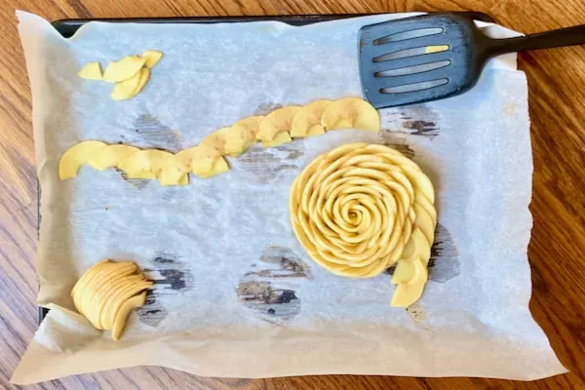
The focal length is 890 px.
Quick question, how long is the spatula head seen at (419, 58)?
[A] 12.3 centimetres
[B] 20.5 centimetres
A
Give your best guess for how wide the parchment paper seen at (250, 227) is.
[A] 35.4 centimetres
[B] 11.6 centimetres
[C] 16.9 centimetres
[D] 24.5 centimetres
A
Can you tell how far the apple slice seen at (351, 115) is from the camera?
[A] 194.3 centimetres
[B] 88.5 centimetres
B
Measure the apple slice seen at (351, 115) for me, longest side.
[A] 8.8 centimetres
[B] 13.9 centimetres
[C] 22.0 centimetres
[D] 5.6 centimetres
D
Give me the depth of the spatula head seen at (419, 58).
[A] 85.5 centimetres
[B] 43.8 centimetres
A
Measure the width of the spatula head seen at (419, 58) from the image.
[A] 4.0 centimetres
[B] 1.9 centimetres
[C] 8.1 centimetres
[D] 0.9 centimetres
C
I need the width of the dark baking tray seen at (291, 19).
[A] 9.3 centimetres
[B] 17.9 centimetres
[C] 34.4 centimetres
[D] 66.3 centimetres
C
